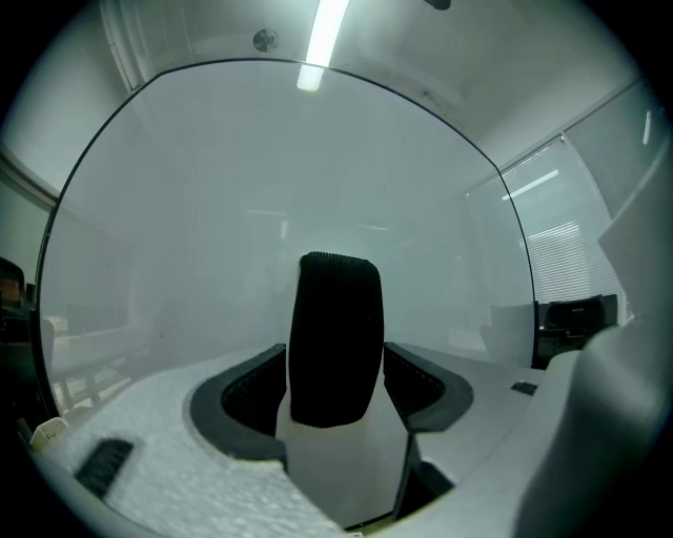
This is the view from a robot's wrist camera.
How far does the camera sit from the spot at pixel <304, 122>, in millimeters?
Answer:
Somewhere near 146 mm.
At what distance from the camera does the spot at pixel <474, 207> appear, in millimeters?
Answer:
Roughly 229 mm.
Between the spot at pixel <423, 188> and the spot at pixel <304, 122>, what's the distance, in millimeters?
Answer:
168 mm
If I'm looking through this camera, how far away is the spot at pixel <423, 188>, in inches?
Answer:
Looks like 7.0 in.
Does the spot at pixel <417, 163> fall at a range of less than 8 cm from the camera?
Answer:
No
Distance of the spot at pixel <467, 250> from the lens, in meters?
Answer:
Approximately 0.186 m.
